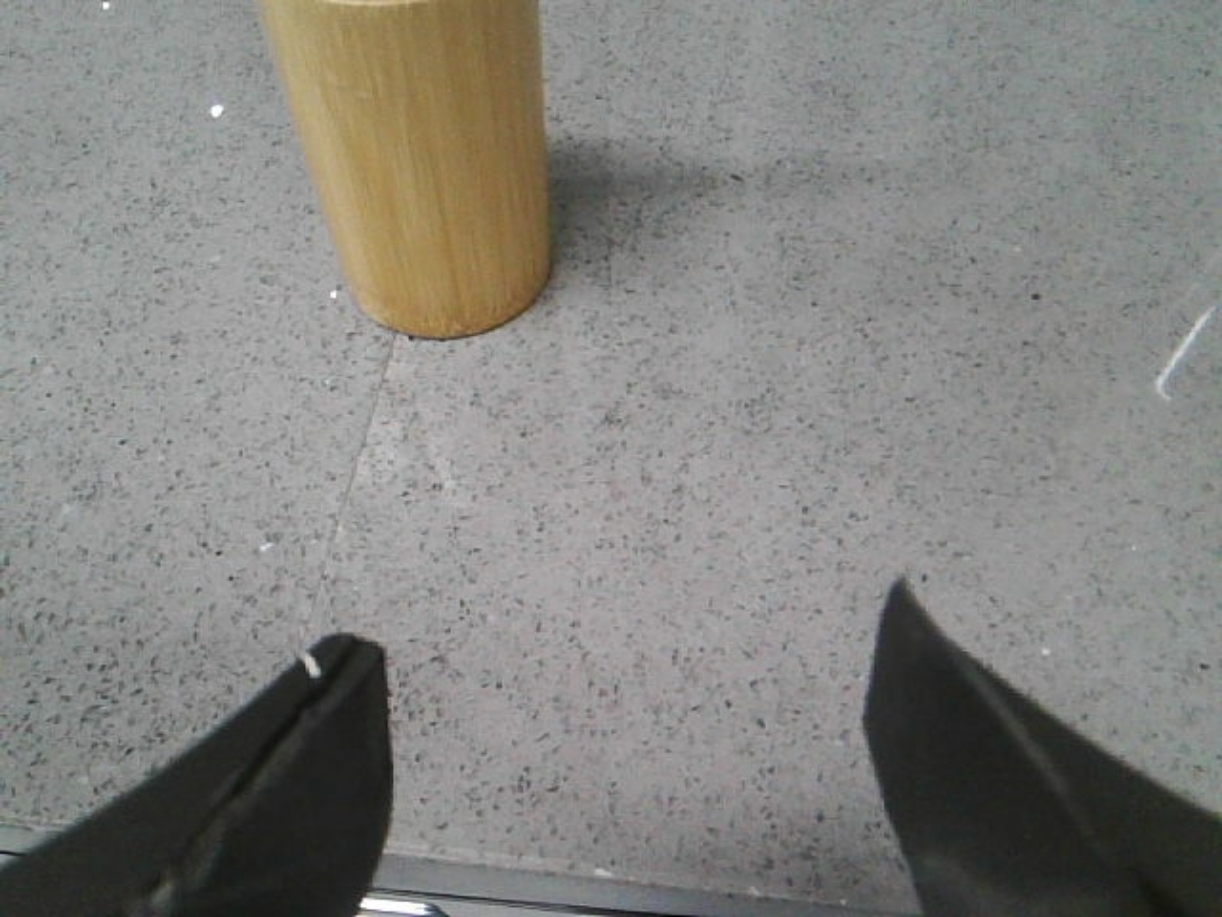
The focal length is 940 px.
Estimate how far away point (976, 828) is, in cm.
8.6
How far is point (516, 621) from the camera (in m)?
0.286
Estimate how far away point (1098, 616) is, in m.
0.285
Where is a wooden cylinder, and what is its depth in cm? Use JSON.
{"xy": [413, 94], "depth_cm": 26.1}
